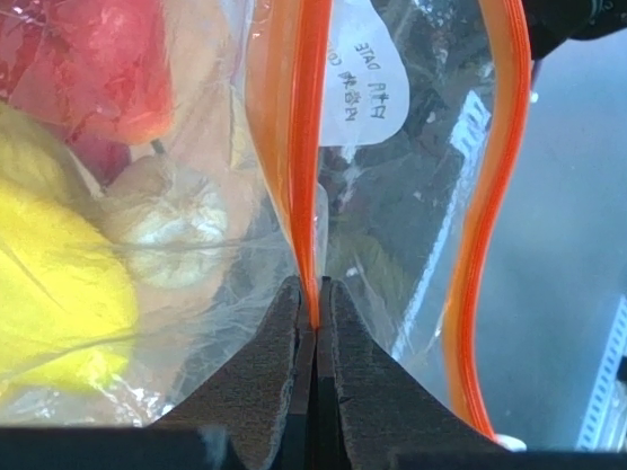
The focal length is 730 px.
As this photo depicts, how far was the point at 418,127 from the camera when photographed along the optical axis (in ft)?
1.653

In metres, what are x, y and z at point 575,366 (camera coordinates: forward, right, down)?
(0.734, 0.262, 0.131)

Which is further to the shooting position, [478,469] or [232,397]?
[232,397]

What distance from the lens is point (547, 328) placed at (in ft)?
2.232

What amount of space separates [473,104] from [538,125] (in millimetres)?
119

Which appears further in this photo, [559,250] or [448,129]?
[559,250]

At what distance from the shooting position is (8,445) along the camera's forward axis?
0.111ft

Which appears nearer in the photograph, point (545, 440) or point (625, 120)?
point (545, 440)

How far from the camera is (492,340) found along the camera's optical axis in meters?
0.610

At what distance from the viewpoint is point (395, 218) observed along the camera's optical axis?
497 millimetres

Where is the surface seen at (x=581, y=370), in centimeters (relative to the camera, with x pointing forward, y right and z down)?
(74.3, 27.2, 13.7)

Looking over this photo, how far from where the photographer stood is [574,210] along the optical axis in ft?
2.284

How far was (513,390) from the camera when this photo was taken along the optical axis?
644mm

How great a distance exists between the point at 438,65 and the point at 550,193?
0.214 metres

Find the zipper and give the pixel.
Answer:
(296, 50)

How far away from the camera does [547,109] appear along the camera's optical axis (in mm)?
640

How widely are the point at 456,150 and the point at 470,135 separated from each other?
0.021 meters

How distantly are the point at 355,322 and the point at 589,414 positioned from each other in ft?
2.387
